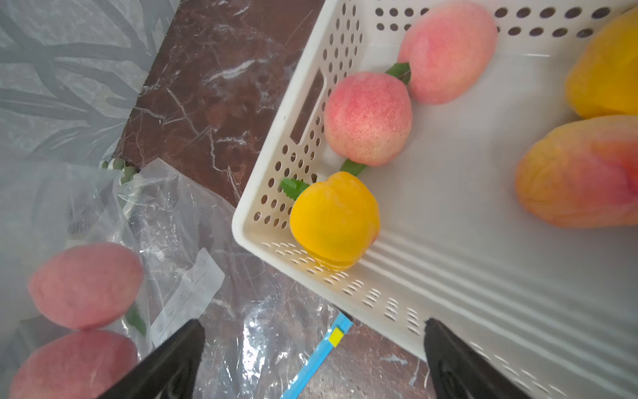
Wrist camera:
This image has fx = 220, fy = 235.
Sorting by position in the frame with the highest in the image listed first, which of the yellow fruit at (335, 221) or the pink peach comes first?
the pink peach
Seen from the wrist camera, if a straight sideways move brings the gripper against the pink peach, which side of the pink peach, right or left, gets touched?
left
